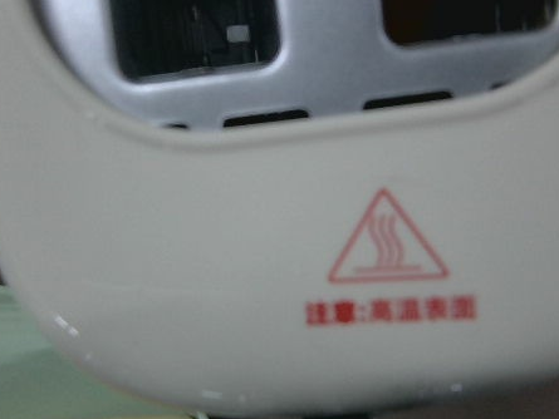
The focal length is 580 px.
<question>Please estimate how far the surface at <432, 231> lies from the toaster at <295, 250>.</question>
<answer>2.1 centimeters</answer>
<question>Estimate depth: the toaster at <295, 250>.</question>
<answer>8.8 centimeters</answer>
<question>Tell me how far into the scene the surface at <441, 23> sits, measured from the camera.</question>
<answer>10.0 centimeters</answer>
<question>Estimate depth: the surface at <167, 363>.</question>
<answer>9.4 centimeters</answer>
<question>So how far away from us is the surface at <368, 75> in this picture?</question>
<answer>9.0 centimeters</answer>
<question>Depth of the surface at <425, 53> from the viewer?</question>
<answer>8.9 centimeters</answer>
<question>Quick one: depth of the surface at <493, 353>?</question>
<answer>8.9 centimeters</answer>
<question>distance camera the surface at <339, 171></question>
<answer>8.7 centimeters</answer>
